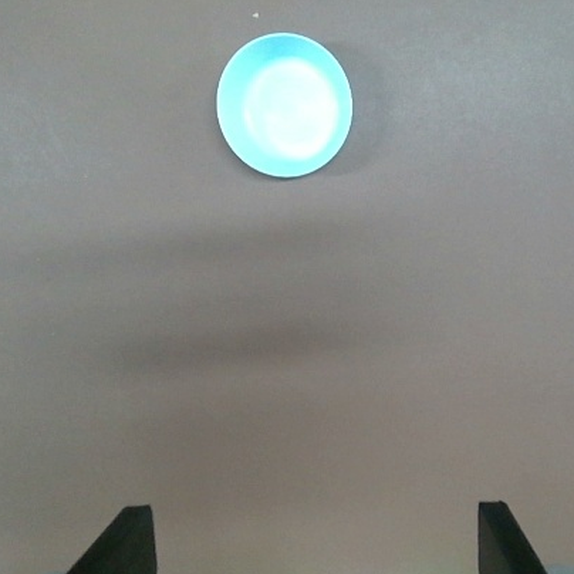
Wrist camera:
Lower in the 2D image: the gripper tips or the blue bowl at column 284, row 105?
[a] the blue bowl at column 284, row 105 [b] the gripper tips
b

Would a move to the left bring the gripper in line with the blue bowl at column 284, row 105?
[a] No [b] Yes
b

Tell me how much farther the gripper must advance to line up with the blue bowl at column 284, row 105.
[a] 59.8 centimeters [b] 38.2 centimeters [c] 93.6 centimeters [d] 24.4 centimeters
b

